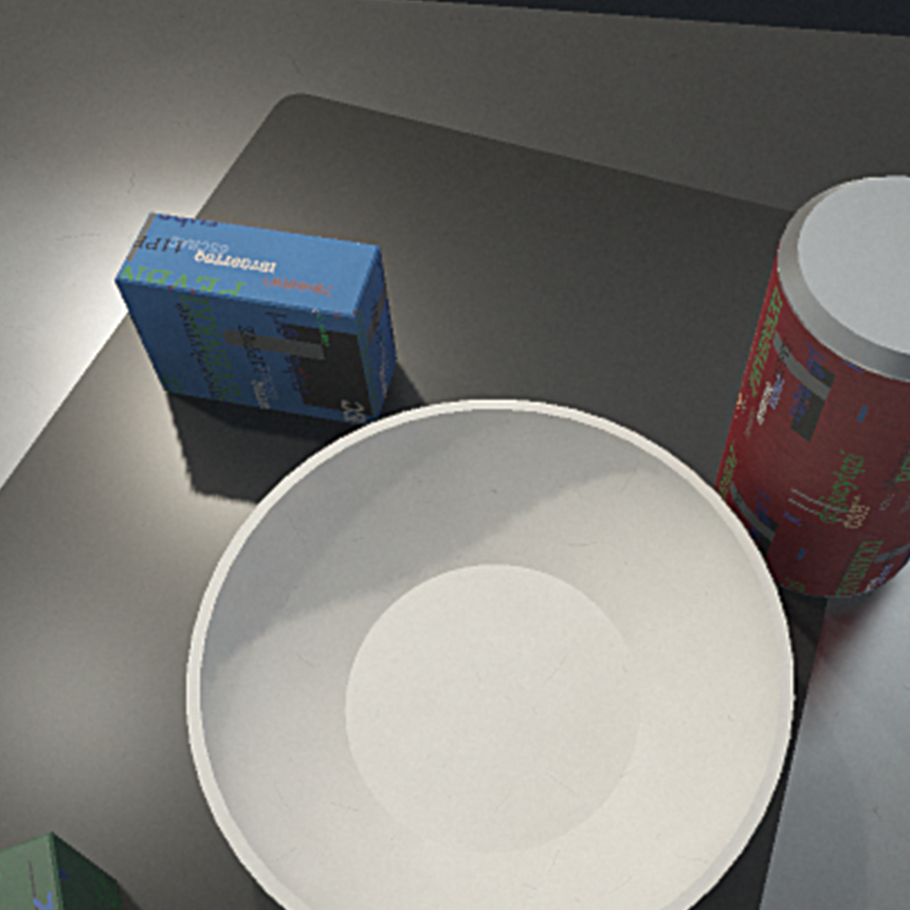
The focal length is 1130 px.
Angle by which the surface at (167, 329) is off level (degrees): 90°
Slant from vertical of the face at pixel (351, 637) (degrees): 54°
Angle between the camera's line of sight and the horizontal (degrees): 58°
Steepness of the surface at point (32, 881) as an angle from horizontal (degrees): 0°
